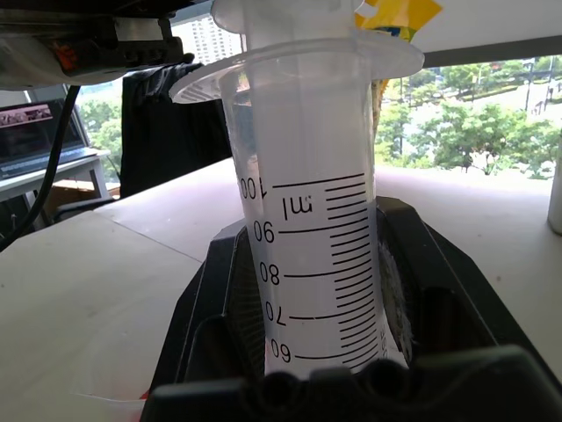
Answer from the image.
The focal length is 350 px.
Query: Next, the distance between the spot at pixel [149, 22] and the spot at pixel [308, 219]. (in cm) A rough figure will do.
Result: ~10 centimeters.
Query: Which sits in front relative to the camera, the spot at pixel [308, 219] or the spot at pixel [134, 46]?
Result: The spot at pixel [308, 219].
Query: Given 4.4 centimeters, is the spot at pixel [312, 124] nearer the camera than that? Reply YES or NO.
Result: NO.
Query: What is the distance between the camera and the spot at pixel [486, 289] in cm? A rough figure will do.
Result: ~6 centimeters.
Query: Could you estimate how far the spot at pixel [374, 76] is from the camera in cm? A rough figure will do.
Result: ~9 centimeters.
